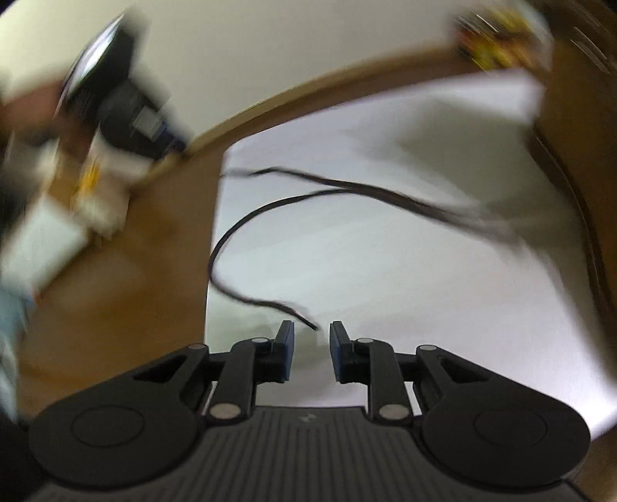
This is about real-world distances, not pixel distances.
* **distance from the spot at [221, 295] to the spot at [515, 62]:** 187.5 cm.
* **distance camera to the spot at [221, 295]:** 20.5 cm.
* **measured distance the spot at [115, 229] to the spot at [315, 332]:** 182.9 cm.
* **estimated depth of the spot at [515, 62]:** 100.5 cm.
